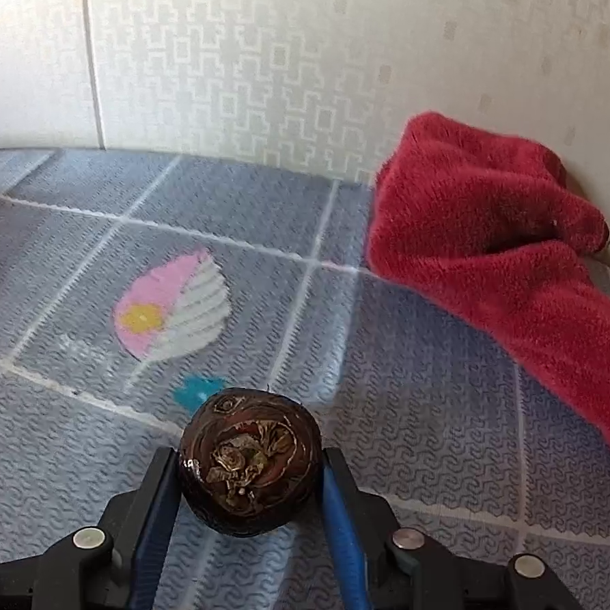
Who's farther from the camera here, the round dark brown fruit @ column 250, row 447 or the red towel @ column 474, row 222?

red towel

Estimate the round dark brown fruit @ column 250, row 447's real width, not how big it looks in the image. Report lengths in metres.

0.04

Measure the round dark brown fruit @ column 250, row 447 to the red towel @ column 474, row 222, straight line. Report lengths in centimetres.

12

